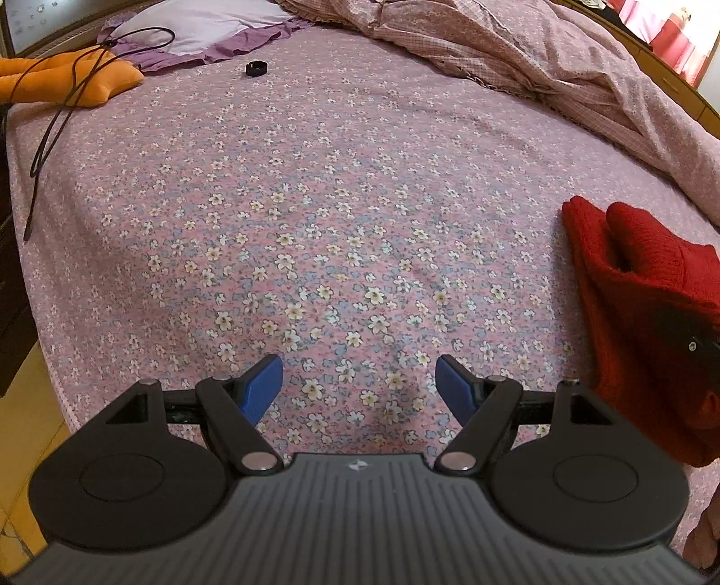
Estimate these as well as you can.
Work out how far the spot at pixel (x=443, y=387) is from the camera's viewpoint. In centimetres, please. 13.0 cm
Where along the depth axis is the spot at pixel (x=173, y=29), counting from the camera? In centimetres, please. 40.6 cm
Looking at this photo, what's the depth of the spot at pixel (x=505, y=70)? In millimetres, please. 471 mm
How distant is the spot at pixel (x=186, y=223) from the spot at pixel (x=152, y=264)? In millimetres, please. 39 mm
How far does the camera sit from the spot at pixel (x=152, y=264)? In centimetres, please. 20.4 cm
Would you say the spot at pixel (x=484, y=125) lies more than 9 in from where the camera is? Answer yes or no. yes
